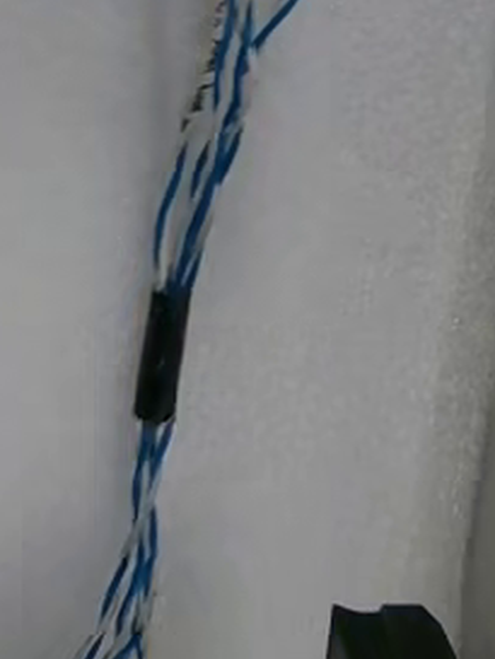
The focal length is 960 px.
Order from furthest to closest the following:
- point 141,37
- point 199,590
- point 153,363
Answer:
point 199,590
point 153,363
point 141,37

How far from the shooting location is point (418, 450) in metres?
0.162

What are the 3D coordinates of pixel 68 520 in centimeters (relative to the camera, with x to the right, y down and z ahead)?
(-2.7, 2.9, 14.8)

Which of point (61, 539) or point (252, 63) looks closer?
point (252, 63)

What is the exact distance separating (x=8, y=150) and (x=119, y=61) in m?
0.019

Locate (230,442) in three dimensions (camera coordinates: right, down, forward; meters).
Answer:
(-0.003, 0.017, 0.151)

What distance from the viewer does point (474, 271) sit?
5.91 inches

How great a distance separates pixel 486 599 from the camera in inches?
6.54

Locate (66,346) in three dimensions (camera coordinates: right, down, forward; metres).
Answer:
(-0.026, 0.002, 0.135)

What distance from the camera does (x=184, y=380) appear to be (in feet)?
0.471

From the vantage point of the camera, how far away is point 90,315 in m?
0.134

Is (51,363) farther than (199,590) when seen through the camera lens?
No

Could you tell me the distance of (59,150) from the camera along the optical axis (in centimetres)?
12.2

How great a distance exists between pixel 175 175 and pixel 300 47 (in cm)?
2.4

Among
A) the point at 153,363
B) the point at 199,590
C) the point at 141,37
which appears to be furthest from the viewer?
the point at 199,590

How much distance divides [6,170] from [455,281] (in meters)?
0.070

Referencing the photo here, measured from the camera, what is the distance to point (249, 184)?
0.436 feet

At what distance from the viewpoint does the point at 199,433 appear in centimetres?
14.8

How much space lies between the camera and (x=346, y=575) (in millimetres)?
170

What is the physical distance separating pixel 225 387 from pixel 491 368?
42 mm

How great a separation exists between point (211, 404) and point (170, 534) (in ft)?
0.076

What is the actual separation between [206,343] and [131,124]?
35 millimetres

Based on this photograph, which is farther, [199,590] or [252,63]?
[199,590]
